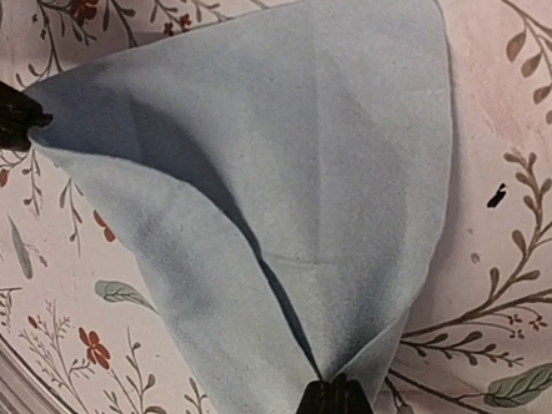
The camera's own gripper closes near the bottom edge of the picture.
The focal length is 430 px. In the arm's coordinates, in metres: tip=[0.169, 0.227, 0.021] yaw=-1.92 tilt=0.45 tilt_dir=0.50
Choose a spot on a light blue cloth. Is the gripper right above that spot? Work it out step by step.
Light blue cloth: pixel (264, 151)
Spot straight below the gripper: (352, 365)
Error right in the picture ≈ -0.020 m
Error up in the picture ≈ 0.058 m
Picture right, in the arm's axes = (cos(yaw), sin(yaw)) = (cos(-1.92), sin(-1.92)) = (-0.342, -0.940)
Picture up, in the arm's axes = (-sin(yaw), cos(yaw)) = (0.940, -0.342)
Move = error right × picture right + error up × picture up = -0.020 × (-0.342, -0.940) + 0.058 × (0.940, -0.342) = (0.061, -0.001) m
Target = tip + move = (0.169, 0.227) + (0.061, -0.001) = (0.230, 0.226) m
Length of the move = √(0.061² + (-0.001)²) = 0.061 m
Lined up (within 0.02 m)? 0.061 ≥ 0.02, so no
